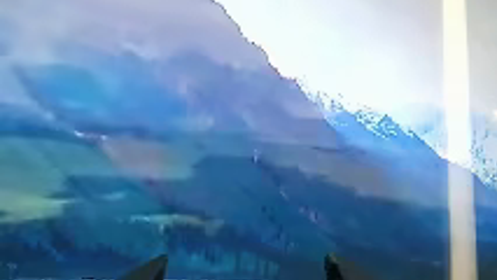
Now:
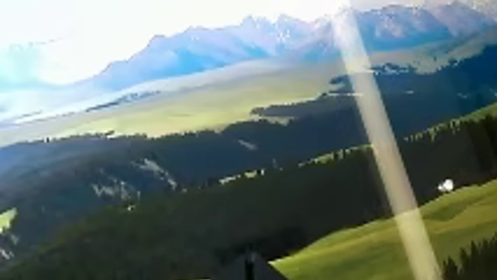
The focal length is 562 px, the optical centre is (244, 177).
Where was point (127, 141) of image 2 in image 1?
[337, 191]
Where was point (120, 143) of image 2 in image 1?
[330, 191]
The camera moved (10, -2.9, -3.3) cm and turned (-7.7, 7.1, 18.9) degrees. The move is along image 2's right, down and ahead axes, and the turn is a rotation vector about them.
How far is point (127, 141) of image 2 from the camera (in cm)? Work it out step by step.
Match in image 1: (337, 191)
Lens distortion: small
Corrected for the turn = (337, 191) rotated by (7.7, -7.1, -18.9) degrees = (255, 97)
Parallax in x = 255 - 127 = 128 px
Pixels from centre = 255 - 244 = 11 px
Depth = (focal length * move right - pixels from centre * move ahead) / parallax = (562 * 10 - 11 * (-3.3)) / 128 = (5620 - (-36.3)) / 128 = 5656.3 / 128 = 44.2 cm
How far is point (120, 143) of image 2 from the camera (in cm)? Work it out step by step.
Match in image 1: (330, 191)
Lens distortion: small
Corrected for the turn = (330, 191) rotated by (7.7, -7.1, -18.9) degrees = (249, 100)
Parallax in x = 249 - 120 = 129 px
Pixels from centre = 249 - 244 = 5 px
Depth = (focal length * move right - pixels from centre * move ahead) / parallax = (562 * 10 - 5 * (-3.3)) / 129 = (5620 - (-16.5)) / 129 = 5636.5 / 129 = 43.7 cm
